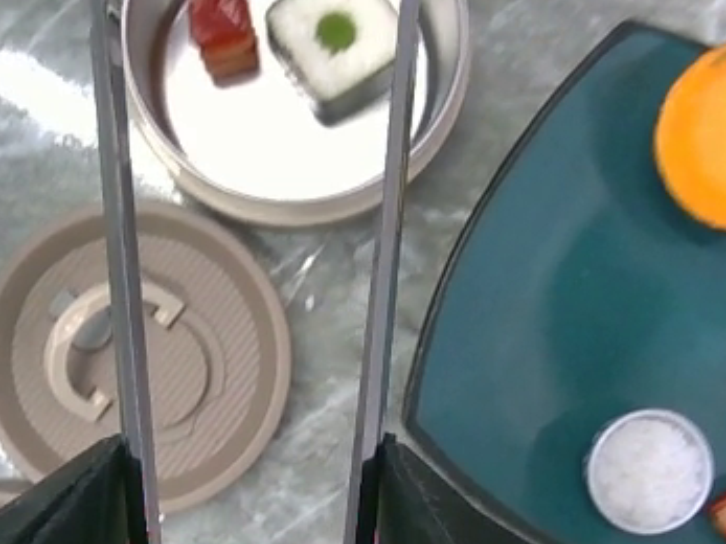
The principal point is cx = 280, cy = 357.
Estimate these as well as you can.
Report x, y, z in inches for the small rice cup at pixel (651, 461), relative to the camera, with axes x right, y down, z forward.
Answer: (4.9, 1.4, 10.9)
